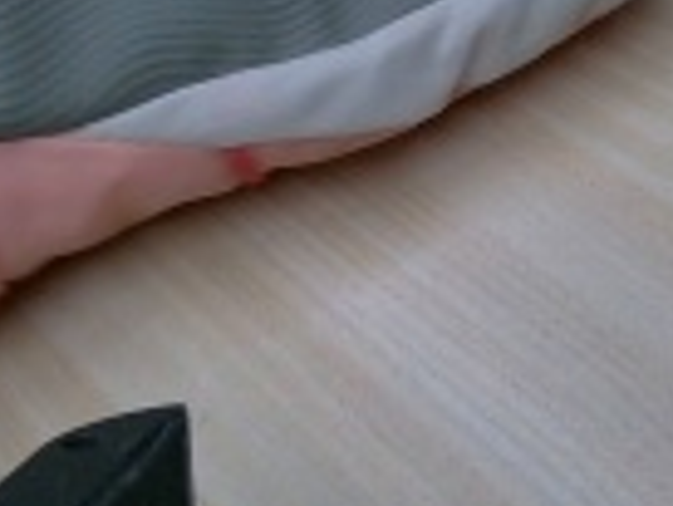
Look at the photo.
The depth of the surface at (316, 464) is 14.5 cm.
From where the picture was taken, the surface at (22, 218) is about 15.8 cm away.
Looking at the surface at (385, 424) and the surface at (365, 90), the one further back is the surface at (365, 90).
A string stretched from the surface at (316, 464) to the surface at (321, 262) would measure 3.4 cm.
The surface at (321, 262) appears at a camera distance of 16.6 cm.
Measured from the camera, the surface at (311, 154) is 17.2 cm away.
